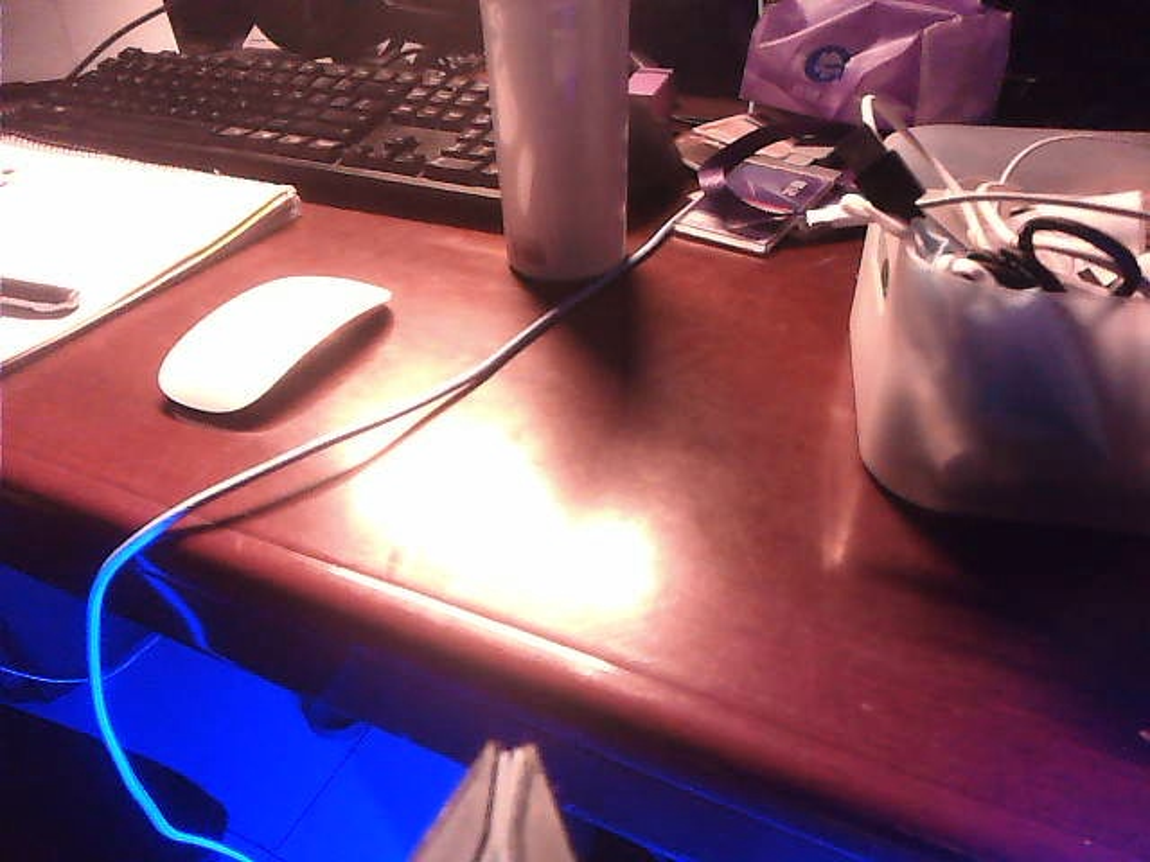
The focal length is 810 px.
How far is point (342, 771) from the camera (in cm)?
99.2
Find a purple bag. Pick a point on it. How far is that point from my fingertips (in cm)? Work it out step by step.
Where the fingertips would meet: pixel (510, 759), depth ≈ 9.5 cm
Purple bag: pixel (928, 54), depth ≈ 47.2 cm
Ahead = object depth - fingertip depth = 47.2 - 9.5 = 37.7 cm
Right of the fingertips ≈ 20.4 cm
Down from the fingertips ≈ -25.6 cm
Total distance = √(ahead² + right² + down²) = √(37.7² + 20.4² + (-25.6)²) = 49.9 cm
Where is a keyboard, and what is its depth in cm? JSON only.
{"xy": [381, 133], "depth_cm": 54.2}
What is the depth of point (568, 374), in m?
0.36
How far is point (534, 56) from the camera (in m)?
0.36
